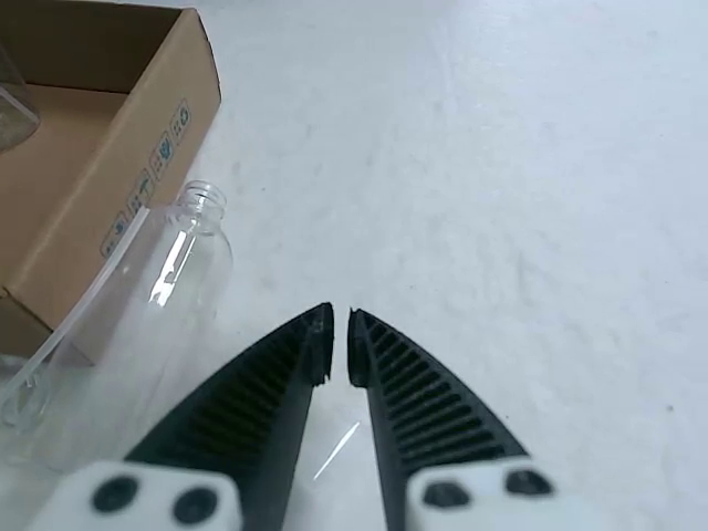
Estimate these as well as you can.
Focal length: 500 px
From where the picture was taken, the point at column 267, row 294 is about 194 millimeters away.
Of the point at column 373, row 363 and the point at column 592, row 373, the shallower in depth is the point at column 373, row 363.
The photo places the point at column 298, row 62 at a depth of 275 millimeters.
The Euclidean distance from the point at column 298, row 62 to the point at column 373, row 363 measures 213 millimeters.
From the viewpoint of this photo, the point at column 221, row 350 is 181 millimeters away.
